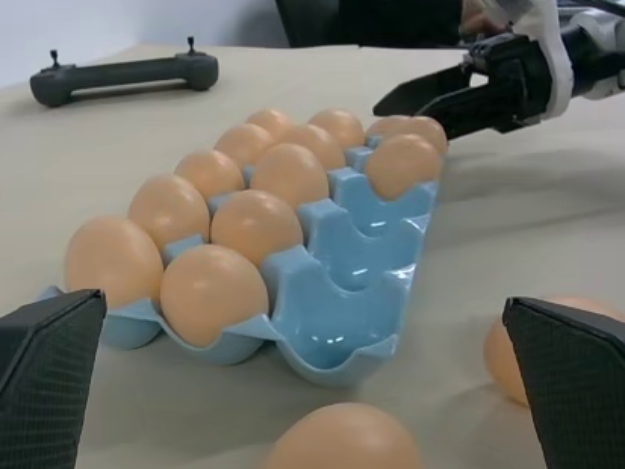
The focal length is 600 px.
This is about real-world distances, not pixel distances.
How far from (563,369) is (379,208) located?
0.749ft

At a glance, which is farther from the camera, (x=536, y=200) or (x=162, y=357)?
(x=536, y=200)

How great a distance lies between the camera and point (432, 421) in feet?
0.655

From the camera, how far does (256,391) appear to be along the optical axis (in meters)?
0.218

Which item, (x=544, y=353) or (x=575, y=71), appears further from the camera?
(x=575, y=71)

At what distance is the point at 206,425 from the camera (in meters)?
0.202

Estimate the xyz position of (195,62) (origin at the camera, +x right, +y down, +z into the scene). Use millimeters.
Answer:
(-134, -196, 682)

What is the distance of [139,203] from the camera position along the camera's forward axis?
260 mm

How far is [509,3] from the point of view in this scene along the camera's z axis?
37.4cm

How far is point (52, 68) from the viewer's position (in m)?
0.645

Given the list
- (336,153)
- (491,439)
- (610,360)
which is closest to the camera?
(610,360)

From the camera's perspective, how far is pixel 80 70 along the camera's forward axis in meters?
0.654

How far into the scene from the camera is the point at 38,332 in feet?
0.241

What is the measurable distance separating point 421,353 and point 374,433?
0.302 feet

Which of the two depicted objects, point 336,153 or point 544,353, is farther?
point 336,153

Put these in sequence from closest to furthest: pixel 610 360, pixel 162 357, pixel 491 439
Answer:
pixel 610 360
pixel 491 439
pixel 162 357

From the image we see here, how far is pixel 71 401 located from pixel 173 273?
13.0 cm

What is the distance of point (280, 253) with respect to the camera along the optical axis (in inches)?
9.42

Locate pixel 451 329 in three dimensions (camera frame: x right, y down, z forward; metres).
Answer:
(0.057, 0.040, 0.250)

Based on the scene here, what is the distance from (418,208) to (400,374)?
0.336 feet

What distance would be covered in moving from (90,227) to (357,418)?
141 millimetres

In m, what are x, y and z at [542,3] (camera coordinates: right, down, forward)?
(0.134, -0.135, 0.367)

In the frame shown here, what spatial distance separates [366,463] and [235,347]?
8.5 centimetres
